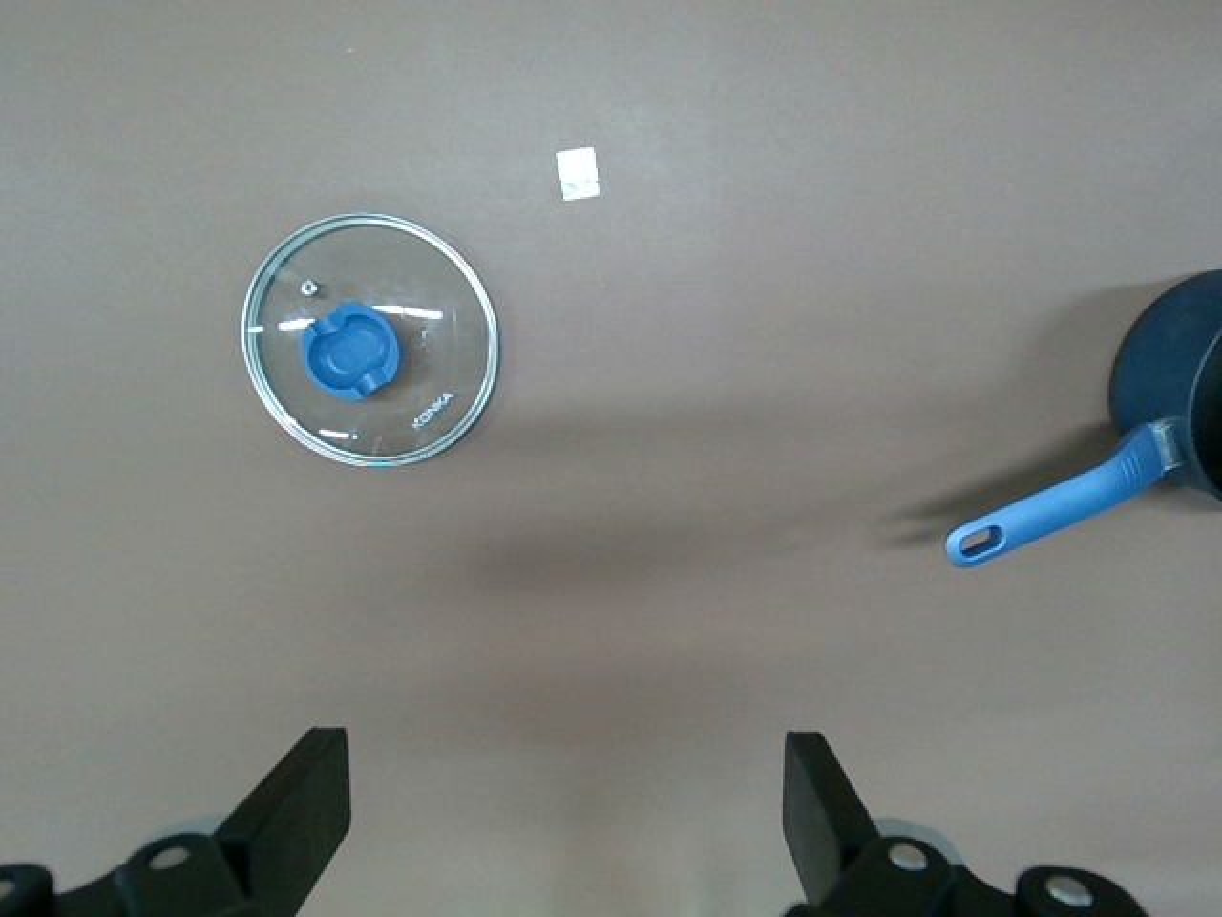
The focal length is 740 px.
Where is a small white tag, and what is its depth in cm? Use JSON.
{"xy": [575, 163], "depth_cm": 48.6}
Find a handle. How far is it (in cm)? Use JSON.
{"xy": [1142, 457], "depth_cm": 46.8}
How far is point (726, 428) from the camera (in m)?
0.54
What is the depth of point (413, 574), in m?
0.55
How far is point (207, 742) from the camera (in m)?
0.58
